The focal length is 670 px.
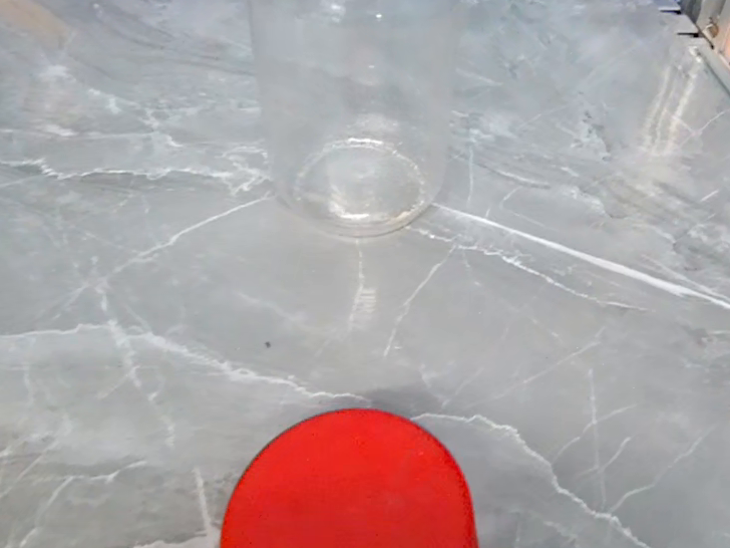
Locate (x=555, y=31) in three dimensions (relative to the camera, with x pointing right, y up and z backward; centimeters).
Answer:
(11.7, 13.7, -39.7)

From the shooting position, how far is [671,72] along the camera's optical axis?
0.37 meters

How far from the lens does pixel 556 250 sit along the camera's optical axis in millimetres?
281

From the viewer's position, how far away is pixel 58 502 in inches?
8.64

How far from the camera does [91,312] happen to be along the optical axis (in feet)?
0.87

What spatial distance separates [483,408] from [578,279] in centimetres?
7.3

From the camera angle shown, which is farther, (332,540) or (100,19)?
(100,19)

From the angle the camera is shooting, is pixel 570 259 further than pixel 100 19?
No

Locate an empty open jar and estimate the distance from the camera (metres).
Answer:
[350,14], 0.225 metres

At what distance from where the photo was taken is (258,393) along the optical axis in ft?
0.79

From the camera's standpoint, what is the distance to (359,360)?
248mm

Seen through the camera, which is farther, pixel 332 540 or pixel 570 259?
pixel 570 259

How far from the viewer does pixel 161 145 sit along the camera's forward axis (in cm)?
32.5

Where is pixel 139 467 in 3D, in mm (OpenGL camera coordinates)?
(-65, -55, -225)

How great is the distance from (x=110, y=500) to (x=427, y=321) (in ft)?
0.38

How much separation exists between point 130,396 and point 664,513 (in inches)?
7.04

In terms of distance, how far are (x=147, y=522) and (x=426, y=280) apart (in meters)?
0.12

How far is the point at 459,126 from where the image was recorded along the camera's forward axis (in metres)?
0.34
